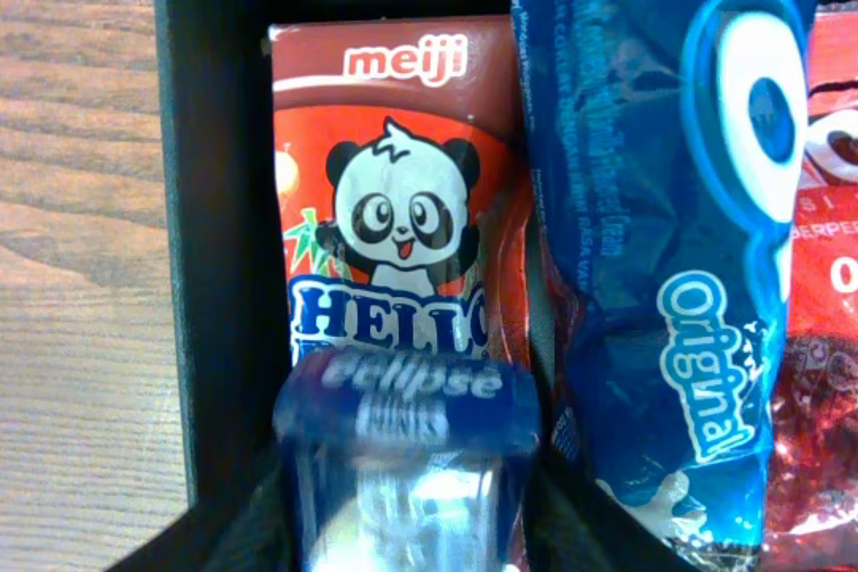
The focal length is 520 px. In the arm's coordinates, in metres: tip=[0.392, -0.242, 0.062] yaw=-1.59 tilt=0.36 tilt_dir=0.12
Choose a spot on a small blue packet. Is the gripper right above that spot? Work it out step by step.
Small blue packet: pixel (407, 428)
Where the gripper would land: (400, 469)
Offset right in the picture: about 0.002 m
Offset up in the picture: about 0.016 m
Picture right, in the arm's axes = (cos(yaw), sin(yaw)) = (cos(-1.59), sin(-1.59)) = (-0.019, -1.000)
Picture up, in the arm's axes = (-sin(yaw), cos(yaw)) = (1.000, -0.019)
Move = offset right * picture right + offset up * picture up = 0.002 * (-0.019, -1.000) + 0.016 * (1.000, -0.019) = (0.016, -0.002) m
New position = tip + move = (0.392, -0.242) + (0.016, -0.002) = (0.408, -0.244) m
Length of the move = sqrt(0.016^2 + (-0.002)^2) = 0.016 m
Lined up (within 0.02 m)? 0.016 < 0.02, so yes
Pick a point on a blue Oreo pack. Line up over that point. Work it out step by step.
Blue Oreo pack: pixel (664, 89)
Where the gripper would land: (400, 469)
Offset right in the picture: about 0.038 m
Offset up in the picture: about 0.064 m
Picture right, in the arm's axes = (cos(yaw), sin(yaw)) = (cos(-1.59), sin(-1.59)) = (-0.019, -1.000)
Picture up, in the arm's axes = (-sin(yaw), cos(yaw)) = (1.000, -0.019)
Move = offset right * picture right + offset up * picture up = 0.038 * (-0.019, -1.000) + 0.064 * (1.000, -0.019) = (0.063, -0.039) m
New position = tip + move = (0.392, -0.242) + (0.063, -0.039) = (0.455, -0.281) m
Length of the move = sqrt(0.063^2 + (-0.039)^2) = 0.074 m
Lined up before moving (within 0.02 m)? 0.074 >= 0.02, so no
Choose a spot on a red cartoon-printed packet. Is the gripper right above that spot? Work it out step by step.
Red cartoon-printed packet: pixel (838, 502)
Where the gripper would land: (400, 469)
Offset right in the picture: about 0.092 m
Offset up in the picture: about -0.012 m
Picture right, in the arm's axes = (cos(yaw), sin(yaw)) = (cos(-1.59), sin(-1.59)) = (-0.019, -1.000)
Picture up, in the arm's axes = (-sin(yaw), cos(yaw)) = (1.000, -0.019)
Move = offset right * picture right + offset up * picture up = 0.092 * (-0.019, -1.000) + (-0.012) * (1.000, -0.019) = (-0.014, -0.092) m
New position = tip + move = (0.392, -0.242) + (-0.014, -0.092) = (0.378, -0.334) m
Length of the move = sqrt((-0.014)^2 + (-0.092)^2) = 0.093 m
Lined up (within 0.02 m)? 0.093 >= 0.02, so no
